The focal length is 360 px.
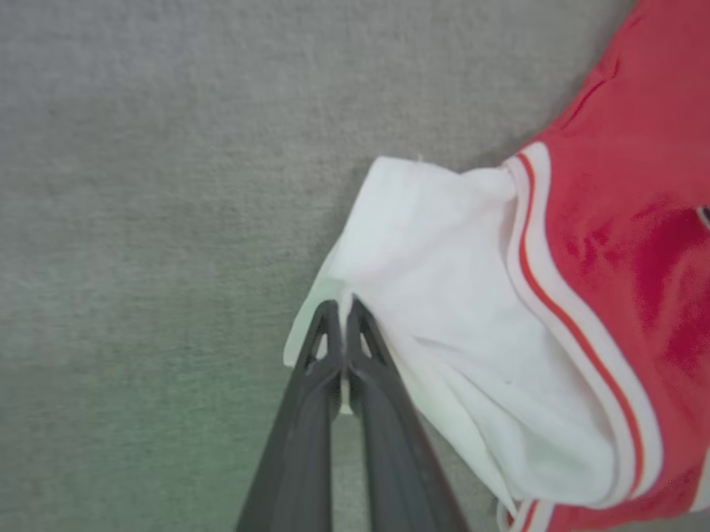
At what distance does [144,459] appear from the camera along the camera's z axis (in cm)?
12.0

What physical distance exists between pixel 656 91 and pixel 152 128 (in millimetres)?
205

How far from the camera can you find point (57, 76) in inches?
4.41

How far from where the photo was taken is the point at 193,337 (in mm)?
123

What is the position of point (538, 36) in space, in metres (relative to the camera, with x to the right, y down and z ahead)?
(0.077, -0.096, 0.149)

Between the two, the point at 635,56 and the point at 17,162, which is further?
the point at 635,56

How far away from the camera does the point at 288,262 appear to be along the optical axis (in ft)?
0.42

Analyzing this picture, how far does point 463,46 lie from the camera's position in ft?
0.47

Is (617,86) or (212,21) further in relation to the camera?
(617,86)

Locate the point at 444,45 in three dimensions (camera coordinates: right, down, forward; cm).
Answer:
(3.5, -8.6, 14.0)

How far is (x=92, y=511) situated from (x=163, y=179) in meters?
0.11

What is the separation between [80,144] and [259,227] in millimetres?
64

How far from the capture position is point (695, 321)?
15.0 cm

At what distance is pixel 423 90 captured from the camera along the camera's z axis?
0.14 m

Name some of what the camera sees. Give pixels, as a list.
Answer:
- white sleeve (435,250)

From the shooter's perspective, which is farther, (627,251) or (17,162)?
(627,251)

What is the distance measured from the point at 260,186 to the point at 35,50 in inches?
3.39

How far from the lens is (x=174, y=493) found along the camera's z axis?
0.402 ft
